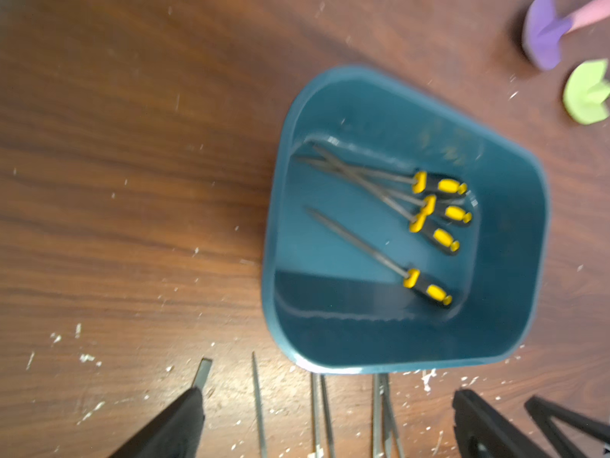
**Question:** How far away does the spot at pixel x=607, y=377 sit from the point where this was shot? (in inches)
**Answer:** Somewhere near 16.7 in.

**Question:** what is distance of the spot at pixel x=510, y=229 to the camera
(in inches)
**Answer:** Around 9.5 in.

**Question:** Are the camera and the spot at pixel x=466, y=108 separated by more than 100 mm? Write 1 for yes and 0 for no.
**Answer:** 1

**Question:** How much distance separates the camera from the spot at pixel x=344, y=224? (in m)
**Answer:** 0.220 m or so.

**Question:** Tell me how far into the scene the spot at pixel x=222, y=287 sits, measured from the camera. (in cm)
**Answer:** I'd say 18.9 cm.

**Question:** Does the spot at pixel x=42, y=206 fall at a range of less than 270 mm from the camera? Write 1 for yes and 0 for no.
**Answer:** 1

